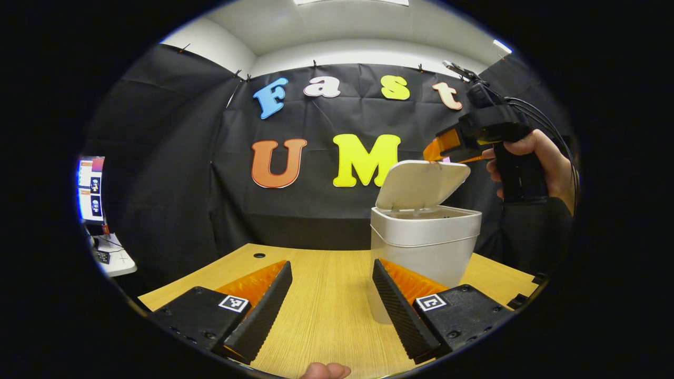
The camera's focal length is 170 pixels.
The range from the camera to the white bin at (424,237) is 21.7 cm.
The range from the camera to the wooden table at (326,315) is 28.9 cm.
The range from the camera to the point at (326,306) is 32.7 cm.
The range from the camera to the point at (463,241) is 21.2 cm.
The range from the camera to the point at (294,230) is 79.2 cm.
The range from the camera to the point at (249,287) is 8.6 cm.
